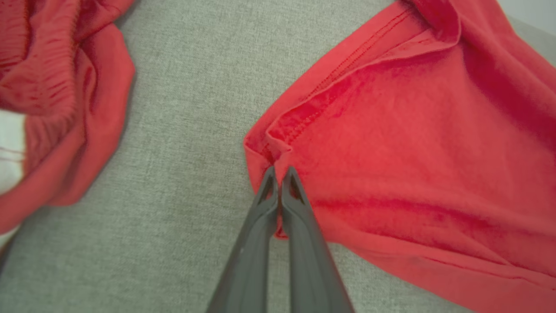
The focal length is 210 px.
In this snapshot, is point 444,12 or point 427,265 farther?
point 444,12

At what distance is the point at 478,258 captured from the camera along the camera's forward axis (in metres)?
0.102

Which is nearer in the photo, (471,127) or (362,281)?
(362,281)

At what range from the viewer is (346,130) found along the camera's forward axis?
11.7cm

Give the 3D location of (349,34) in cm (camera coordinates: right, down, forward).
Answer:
(4.7, -7.5, 13.5)

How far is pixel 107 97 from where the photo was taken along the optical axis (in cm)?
9.5

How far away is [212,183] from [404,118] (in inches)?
4.47

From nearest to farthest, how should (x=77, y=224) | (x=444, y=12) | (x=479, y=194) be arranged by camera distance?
1. (x=77, y=224)
2. (x=479, y=194)
3. (x=444, y=12)

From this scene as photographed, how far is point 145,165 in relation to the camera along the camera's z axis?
9.9 centimetres

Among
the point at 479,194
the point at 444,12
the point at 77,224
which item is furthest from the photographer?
the point at 444,12

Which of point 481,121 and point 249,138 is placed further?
point 481,121

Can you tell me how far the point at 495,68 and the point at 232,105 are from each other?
17.2cm

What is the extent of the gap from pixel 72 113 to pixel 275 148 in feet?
0.274

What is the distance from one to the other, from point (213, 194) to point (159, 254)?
0.111ft

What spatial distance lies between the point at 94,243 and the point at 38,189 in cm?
3.1

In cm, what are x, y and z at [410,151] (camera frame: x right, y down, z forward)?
(7.5, 0.0, 11.8)

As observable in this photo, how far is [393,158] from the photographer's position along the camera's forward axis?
11.5 cm

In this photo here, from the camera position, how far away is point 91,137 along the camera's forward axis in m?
0.088

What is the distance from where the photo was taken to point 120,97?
0.320 feet

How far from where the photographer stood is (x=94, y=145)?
8.9cm

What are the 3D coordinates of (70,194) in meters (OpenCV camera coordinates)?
(-0.088, 0.019, 0.088)

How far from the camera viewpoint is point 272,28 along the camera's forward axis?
12.8 centimetres

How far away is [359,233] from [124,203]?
0.110m
